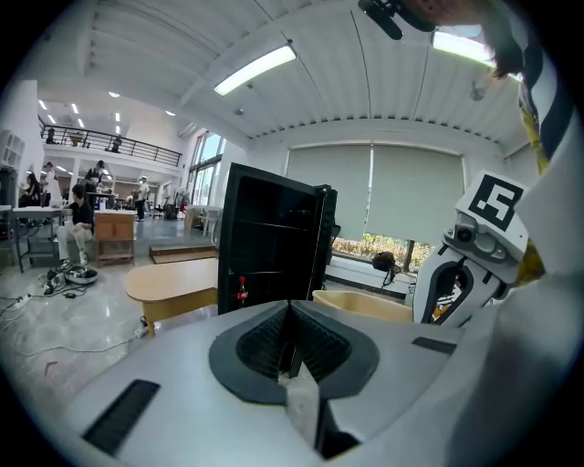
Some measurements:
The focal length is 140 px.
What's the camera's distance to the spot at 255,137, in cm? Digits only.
300.7

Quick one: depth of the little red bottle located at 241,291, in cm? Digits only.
56.1

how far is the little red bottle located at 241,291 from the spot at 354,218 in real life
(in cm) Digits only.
221.6

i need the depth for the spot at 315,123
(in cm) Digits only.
230.6

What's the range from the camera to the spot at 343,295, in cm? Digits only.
24.0

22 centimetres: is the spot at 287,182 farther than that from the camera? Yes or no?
yes

